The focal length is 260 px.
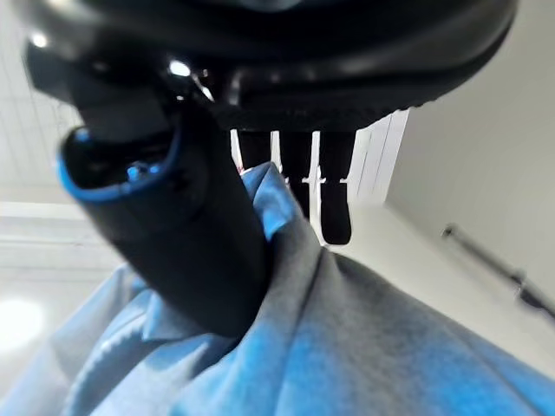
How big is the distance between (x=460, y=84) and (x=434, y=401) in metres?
0.075

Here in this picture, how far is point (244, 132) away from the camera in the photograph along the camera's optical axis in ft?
0.413

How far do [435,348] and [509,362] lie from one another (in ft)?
0.072

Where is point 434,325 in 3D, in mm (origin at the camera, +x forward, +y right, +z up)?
(73, 44, -30)

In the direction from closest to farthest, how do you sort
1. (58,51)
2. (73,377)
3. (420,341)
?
(58,51) < (420,341) < (73,377)

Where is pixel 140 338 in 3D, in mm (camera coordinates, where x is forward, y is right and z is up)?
(78, -41, -36)

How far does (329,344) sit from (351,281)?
2.2 centimetres

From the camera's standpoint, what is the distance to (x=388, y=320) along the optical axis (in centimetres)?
7.2

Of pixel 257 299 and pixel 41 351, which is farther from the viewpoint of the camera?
pixel 41 351

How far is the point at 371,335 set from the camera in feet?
0.223

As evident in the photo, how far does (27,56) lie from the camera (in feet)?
0.156

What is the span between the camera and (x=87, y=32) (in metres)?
0.045

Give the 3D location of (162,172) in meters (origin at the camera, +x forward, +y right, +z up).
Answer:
(0.052, -0.023, 0.009)

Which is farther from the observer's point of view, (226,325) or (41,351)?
(41,351)

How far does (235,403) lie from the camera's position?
0.179 ft

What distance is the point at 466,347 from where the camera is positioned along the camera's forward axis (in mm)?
68

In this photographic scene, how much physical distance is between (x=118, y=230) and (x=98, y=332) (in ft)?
0.218

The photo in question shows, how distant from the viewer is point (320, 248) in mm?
87

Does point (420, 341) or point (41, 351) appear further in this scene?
point (41, 351)

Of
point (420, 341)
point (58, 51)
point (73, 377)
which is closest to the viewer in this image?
point (58, 51)

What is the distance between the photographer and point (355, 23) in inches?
1.84

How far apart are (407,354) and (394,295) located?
1.7cm

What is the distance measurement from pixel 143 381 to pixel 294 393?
44 mm
